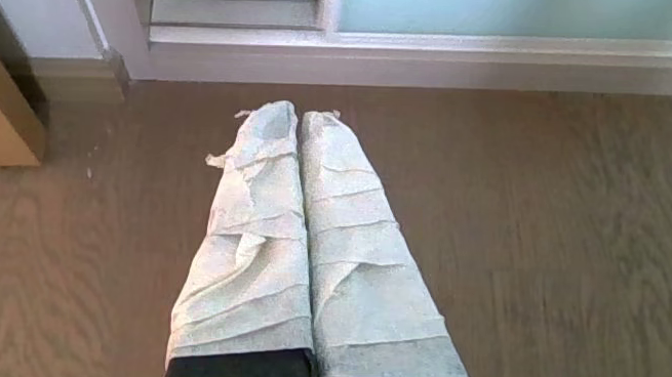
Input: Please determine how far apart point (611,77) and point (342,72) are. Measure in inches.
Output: Around 12.3 inches, point to point.
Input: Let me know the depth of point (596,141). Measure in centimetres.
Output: Roughly 82.7 centimetres.
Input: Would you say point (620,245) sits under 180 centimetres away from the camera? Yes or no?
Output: Yes
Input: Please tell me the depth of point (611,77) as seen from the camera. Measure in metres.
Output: Looks like 0.827 metres.
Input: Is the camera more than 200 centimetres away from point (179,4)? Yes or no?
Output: No
